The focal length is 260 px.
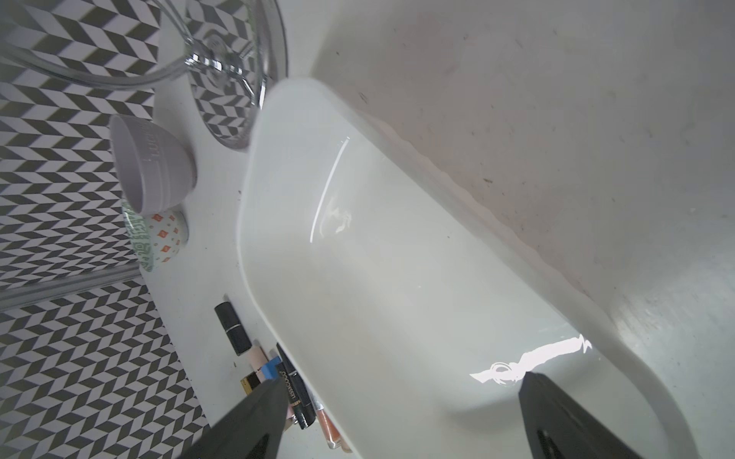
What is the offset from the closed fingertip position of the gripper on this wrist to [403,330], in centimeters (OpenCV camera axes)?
(0.9, 1.5, 10.6)

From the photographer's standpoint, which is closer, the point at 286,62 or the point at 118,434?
the point at 286,62

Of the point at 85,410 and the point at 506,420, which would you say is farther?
the point at 85,410

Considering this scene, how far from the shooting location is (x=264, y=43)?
20.3 centimetres

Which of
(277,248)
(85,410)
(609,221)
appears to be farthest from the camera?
(85,410)

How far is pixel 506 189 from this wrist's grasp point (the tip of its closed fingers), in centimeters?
10.8

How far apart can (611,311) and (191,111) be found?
44.4cm

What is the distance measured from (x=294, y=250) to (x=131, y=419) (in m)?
0.699

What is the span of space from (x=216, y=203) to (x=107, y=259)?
0.587 m

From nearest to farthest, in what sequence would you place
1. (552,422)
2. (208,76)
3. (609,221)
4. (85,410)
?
(552,422), (609,221), (208,76), (85,410)

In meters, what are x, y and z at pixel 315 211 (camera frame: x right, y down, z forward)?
(-0.060, -0.023, 0.219)

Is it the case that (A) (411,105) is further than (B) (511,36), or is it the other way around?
(A) (411,105)

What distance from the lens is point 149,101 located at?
412 mm

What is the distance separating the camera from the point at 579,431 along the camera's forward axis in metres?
0.064

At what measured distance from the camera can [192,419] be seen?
0.627 metres

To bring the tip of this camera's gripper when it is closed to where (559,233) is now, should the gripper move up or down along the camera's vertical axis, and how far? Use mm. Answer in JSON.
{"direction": "up", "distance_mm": 54}

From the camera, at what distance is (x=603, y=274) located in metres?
0.124

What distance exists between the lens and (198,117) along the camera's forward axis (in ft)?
1.036

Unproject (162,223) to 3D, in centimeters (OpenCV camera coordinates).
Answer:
(-33.7, -2.3, 38.6)

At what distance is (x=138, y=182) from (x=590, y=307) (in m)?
0.525

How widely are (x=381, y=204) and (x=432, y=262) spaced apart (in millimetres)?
52

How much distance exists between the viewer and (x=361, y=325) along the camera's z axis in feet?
0.706

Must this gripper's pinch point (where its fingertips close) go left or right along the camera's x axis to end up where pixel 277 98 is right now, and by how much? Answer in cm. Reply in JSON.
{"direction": "left", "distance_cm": 6.7}

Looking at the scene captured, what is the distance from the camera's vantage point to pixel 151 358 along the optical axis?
25.10 inches

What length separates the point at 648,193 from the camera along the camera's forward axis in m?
0.110

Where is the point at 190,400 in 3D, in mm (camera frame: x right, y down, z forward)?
(-493, 376, 641)

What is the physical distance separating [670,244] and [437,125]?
0.394 feet
